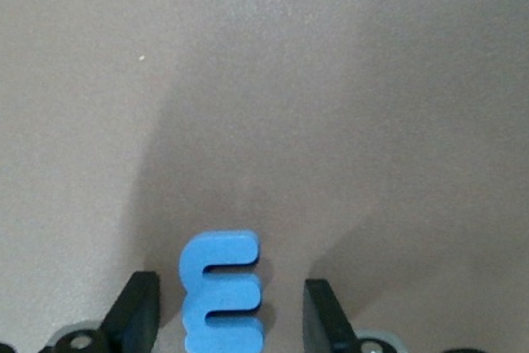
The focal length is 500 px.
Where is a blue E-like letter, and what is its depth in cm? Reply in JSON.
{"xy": [220, 294], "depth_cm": 14.9}
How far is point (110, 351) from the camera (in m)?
0.119
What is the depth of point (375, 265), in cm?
15.1
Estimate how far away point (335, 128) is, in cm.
15.2
